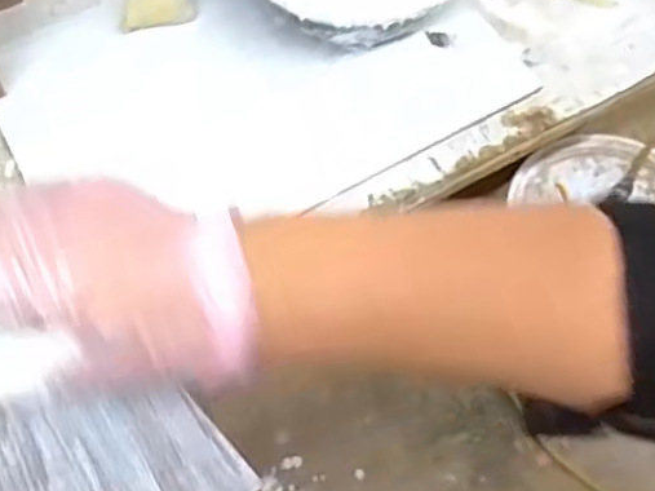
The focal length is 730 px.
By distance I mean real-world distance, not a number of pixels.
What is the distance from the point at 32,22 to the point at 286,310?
585mm

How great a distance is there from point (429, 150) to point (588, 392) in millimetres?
425

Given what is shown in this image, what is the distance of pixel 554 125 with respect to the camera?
68.1cm

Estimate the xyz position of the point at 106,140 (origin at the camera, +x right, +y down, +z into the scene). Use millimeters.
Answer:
(-206, -98, 662)

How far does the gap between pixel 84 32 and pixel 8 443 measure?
521 millimetres

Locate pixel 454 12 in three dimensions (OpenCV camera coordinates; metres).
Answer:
(0.118, -0.222, 0.714)

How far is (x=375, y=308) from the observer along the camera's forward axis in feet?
0.84

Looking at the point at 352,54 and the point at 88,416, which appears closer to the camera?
the point at 88,416

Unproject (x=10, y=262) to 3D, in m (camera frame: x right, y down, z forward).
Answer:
(-0.098, 0.005, 0.216)

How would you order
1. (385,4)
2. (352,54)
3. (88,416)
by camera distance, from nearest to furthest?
1. (88,416)
2. (385,4)
3. (352,54)

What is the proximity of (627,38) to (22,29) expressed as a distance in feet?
1.92

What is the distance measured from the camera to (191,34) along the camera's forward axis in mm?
694

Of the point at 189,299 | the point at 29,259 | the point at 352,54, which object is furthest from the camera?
the point at 352,54

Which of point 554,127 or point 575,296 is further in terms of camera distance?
point 554,127

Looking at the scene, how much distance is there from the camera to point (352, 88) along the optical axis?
0.70m

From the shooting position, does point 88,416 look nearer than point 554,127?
Yes

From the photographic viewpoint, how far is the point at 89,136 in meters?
0.66

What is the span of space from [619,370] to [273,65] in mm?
513

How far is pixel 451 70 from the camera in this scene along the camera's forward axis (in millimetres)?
694

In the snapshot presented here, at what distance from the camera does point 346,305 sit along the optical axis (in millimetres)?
256

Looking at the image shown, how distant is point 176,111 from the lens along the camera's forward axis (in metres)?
0.69

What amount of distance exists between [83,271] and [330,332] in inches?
3.40

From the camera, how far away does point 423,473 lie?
1248 millimetres
